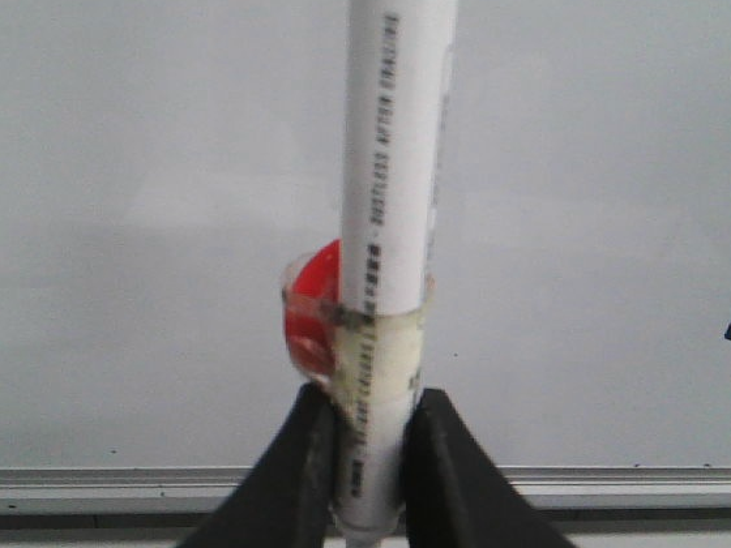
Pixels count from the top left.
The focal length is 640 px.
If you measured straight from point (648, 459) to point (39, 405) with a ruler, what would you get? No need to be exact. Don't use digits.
Nine inches
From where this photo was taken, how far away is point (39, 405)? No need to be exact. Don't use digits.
Eight inches
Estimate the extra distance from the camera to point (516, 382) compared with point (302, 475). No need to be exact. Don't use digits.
Five inches
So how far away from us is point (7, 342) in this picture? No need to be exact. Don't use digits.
Eight inches
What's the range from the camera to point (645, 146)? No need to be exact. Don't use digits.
Seven inches
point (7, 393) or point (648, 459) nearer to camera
Point (7, 393)
